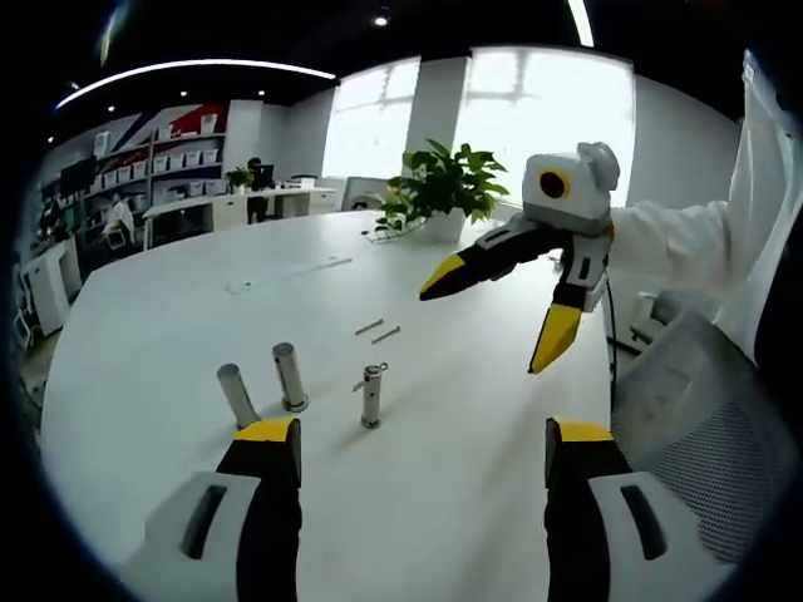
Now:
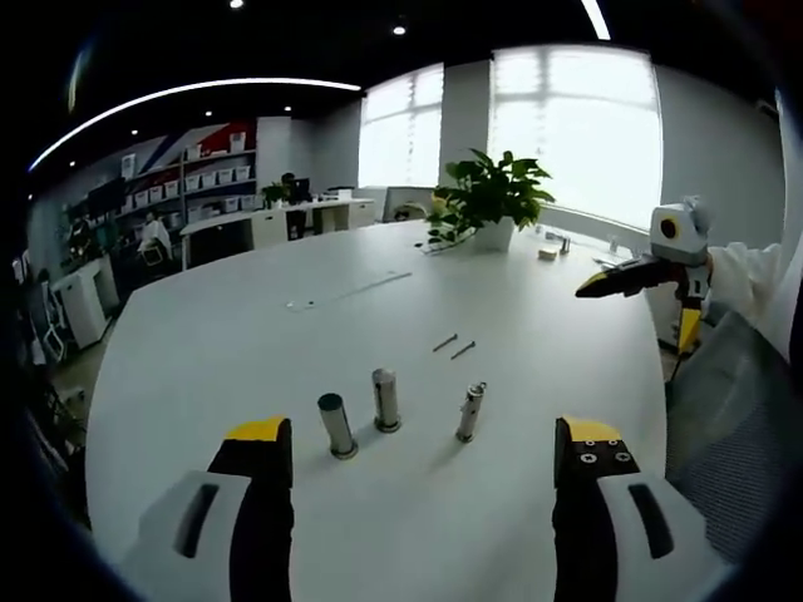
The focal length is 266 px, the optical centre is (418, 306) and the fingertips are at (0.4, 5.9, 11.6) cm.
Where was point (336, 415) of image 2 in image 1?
[235, 387]
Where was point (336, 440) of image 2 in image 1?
[239, 415]
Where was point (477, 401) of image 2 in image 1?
[375, 383]
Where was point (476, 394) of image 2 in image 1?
[372, 375]
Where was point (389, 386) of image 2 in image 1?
[289, 362]
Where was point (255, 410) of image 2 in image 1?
[190, 388]
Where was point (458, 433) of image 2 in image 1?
[363, 418]
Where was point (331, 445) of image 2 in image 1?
[237, 420]
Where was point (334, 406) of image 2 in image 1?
[231, 377]
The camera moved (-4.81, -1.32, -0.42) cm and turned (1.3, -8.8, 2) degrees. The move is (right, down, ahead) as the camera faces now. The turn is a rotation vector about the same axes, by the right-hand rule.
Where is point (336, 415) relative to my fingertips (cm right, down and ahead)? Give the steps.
Match in image 1: (235, 387)
Lens distortion: too large to triangulate
Depth by eye ≈ 17.7 cm
Right of the camera ≈ -6.0 cm
Down from the camera ≈ 8.1 cm
From the fingertips = (right, down, depth) − fingertips = (-6.0, 8.1, 17.7) − (0.4, 5.9, 11.6) = (-6.4, 2.2, 6.1) cm
Between the fingers? no
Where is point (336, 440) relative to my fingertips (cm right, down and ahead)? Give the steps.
Match in image 1: (239, 415)
Lens distortion: too large to triangulate
Depth by eye ≈ 19.0 cm
Right of the camera ≈ -6.7 cm
Down from the camera ≈ 11.0 cm
From the fingertips = (right, down, depth) − fingertips = (-6.7, 11.0, 19.0) − (0.4, 5.9, 11.6) = (-7.1, 5.1, 7.4) cm
Between the fingers? no
